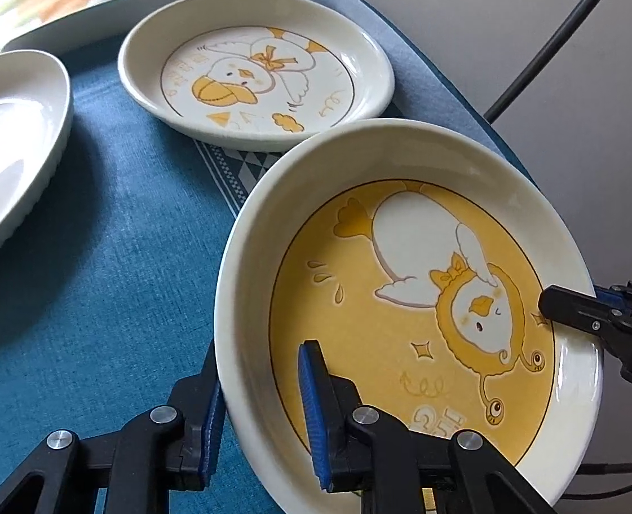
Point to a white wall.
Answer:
[518, 1]

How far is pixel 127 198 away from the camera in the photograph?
0.16 metres

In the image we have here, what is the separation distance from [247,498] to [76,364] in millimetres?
99

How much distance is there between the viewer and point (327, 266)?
148mm

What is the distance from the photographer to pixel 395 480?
0.200 ft

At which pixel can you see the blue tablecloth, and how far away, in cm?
[39, 340], 12.3 cm

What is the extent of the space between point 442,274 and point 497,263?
1.59 inches

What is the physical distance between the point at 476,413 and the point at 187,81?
247mm

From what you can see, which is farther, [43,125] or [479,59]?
[479,59]

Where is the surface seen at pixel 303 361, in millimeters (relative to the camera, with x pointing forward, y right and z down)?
(110, -4, 34)

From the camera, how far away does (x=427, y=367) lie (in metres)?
0.14

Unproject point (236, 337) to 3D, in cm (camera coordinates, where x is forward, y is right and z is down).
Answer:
(10.0, -2.3, 2.4)

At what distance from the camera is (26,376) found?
0.376 feet

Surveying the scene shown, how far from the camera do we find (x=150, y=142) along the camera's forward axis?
0.580ft

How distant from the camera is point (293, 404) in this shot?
118 mm

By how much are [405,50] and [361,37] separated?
34 mm

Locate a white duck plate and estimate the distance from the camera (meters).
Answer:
[259,68], 0.208 meters

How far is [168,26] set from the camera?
0.19 m

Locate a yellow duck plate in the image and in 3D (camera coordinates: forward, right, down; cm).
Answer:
(407, 311), at (14.8, 4.1, 2.4)

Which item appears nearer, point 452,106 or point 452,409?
point 452,409
